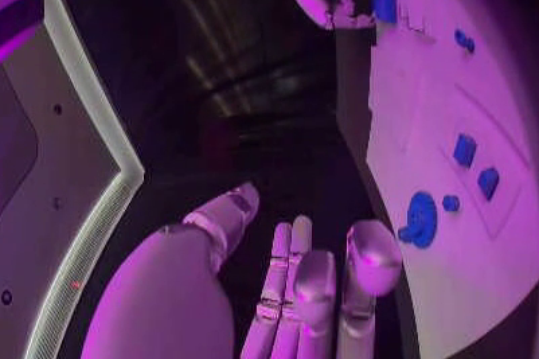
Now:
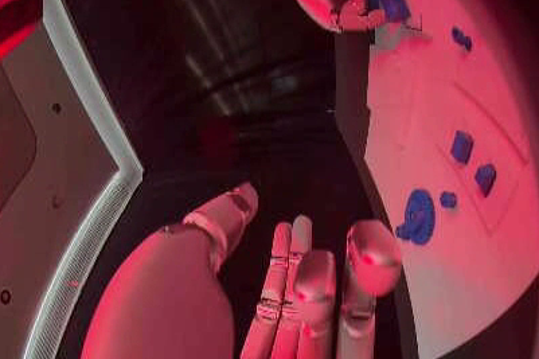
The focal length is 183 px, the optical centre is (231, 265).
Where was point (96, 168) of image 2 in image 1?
[97, 170]
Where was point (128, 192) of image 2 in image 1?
[129, 194]
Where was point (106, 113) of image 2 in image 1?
[108, 114]
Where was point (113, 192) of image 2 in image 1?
[114, 194]
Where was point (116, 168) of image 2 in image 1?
[117, 169]
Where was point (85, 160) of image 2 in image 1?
[86, 161]
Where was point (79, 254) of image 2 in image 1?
[81, 255]
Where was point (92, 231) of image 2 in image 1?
[93, 232]
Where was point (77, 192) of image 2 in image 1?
[78, 194]
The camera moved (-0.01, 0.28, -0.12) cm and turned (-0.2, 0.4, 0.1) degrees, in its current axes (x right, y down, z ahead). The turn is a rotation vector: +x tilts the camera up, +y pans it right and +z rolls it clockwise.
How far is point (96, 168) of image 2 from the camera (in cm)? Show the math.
Same point in image 1: (97, 170)
Lens distortion: too large to triangulate
Depth by eye ≈ 137.1 cm
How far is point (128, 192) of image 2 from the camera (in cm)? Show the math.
Same point in image 1: (129, 194)
Lens distortion: too large to triangulate
Depth by eye ≈ 174.4 cm
